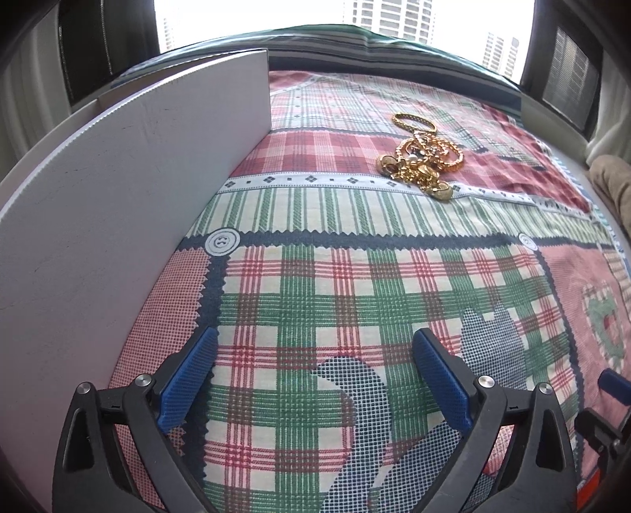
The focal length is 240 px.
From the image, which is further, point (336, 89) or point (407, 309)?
point (336, 89)

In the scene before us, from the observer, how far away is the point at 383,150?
0.217 meters

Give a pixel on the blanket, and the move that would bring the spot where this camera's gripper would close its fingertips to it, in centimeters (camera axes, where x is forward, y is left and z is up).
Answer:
[355,284], offset (-0.3, -2.2, 2.2)

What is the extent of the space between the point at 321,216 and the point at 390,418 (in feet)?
0.402

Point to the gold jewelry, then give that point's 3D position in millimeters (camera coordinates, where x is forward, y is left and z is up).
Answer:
(424,161), at (193, -102, 91)

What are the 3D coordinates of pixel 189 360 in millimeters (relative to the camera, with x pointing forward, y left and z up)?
(78, 47, -38)

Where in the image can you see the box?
(130,189)

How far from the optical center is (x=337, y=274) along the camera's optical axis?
0.426ft

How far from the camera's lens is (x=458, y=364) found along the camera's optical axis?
0.242 feet

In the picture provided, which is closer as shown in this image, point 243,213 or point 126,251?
point 126,251

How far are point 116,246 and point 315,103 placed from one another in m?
0.329

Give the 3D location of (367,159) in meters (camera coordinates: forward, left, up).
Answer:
(0.203, -0.049, 0.092)

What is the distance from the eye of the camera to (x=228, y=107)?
150 millimetres

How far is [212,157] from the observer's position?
15.3 cm

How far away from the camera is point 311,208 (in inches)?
6.29

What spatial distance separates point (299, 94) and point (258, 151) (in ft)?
0.703

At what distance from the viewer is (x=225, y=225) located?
0.489 ft

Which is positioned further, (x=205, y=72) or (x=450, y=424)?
(x=205, y=72)

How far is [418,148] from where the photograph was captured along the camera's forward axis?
20.7 centimetres

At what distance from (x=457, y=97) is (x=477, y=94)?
0.353 feet
